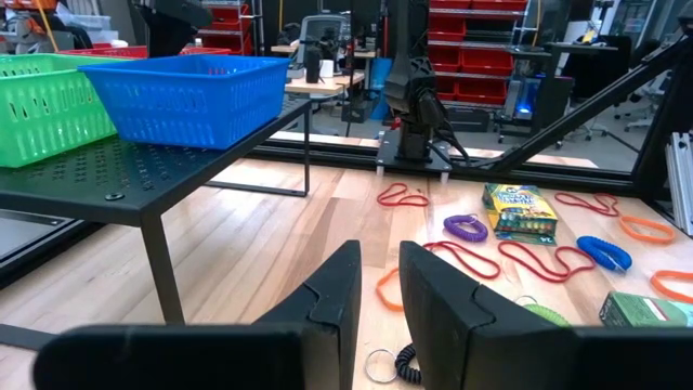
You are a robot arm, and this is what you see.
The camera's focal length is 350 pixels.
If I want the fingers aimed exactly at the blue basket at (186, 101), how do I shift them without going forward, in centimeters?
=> Move the gripper 12.4 cm left and 3.6 cm up.
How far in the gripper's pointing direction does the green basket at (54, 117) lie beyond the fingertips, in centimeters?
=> Approx. 14.3 cm.
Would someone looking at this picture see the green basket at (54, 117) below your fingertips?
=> No.
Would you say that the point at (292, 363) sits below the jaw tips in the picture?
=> Yes.
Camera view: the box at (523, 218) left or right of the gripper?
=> The box at (523, 218)? right.
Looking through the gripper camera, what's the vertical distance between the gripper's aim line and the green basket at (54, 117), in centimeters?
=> 2.6 cm up relative to the gripper axis.
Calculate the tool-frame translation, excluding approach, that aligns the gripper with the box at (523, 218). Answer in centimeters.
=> To line the gripper up with the box at (523, 218) in its own frame, it should move 20.3 cm right and 11.5 cm down.
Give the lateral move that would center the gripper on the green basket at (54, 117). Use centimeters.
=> That's 21.1 cm left.
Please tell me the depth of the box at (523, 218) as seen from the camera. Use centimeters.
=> Roughly 43.0 cm.
